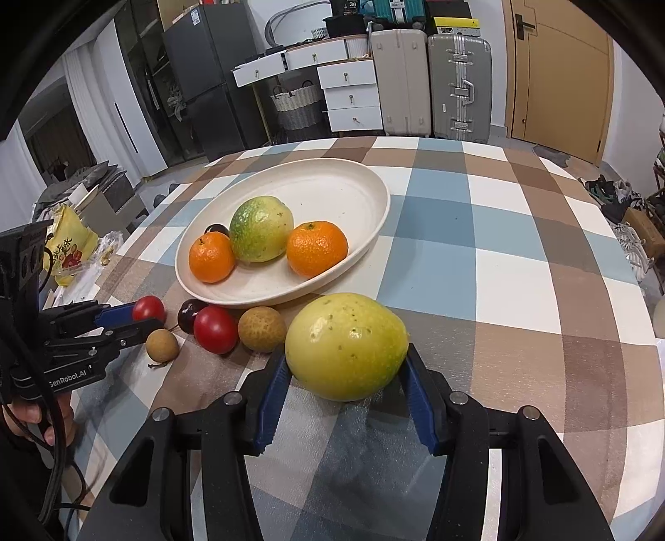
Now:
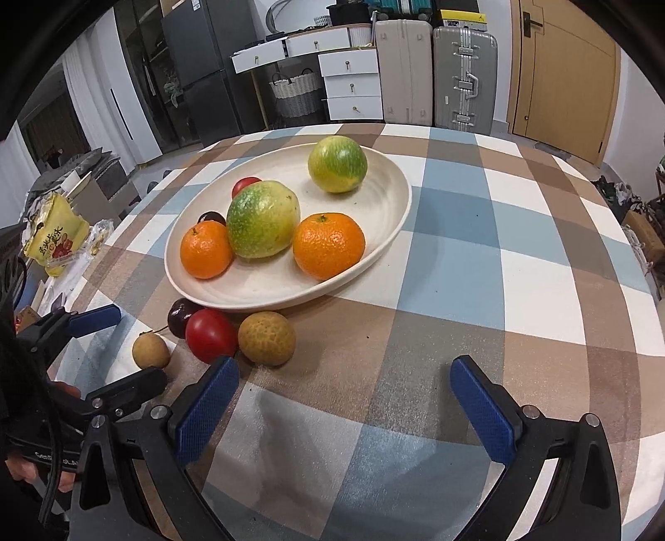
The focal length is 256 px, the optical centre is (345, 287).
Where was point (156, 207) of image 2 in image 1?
[165, 220]
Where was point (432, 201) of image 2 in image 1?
[414, 207]
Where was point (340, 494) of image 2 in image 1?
[321, 465]
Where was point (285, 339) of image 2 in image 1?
[276, 329]
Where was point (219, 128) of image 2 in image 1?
[223, 141]
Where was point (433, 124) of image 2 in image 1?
[431, 132]
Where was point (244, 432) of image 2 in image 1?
hidden
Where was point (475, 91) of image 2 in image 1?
[471, 97]
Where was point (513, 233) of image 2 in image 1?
[491, 233]
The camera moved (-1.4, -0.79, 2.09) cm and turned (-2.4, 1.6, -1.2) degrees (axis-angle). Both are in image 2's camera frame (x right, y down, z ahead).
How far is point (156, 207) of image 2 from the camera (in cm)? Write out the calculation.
Same point in image 1: (165, 220)
Lens distortion: too large to triangulate
Depth by eye ≈ 28.5 cm
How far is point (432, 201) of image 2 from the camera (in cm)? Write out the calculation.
Same point in image 1: (414, 207)
Lens distortion: too large to triangulate
Depth by eye ≈ 19.3 cm
